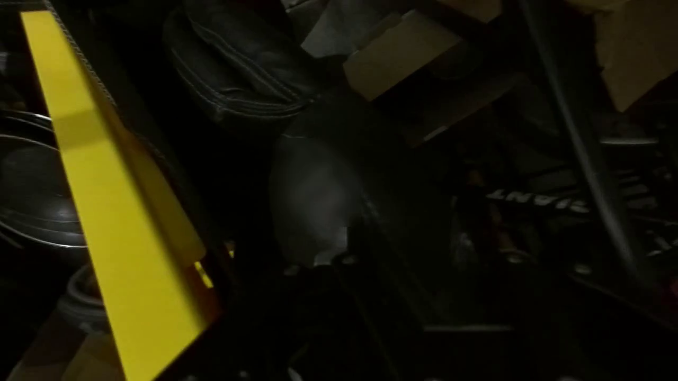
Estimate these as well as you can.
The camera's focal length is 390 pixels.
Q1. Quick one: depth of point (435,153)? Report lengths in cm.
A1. Approx. 121.1cm.

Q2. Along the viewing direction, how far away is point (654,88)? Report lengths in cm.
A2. Approx. 35.6cm.

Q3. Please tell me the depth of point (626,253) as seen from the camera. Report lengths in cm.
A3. Approx. 20.0cm.

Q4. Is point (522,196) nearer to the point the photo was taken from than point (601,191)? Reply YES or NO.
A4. NO.

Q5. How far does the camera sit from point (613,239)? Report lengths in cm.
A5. Approx. 20.4cm.

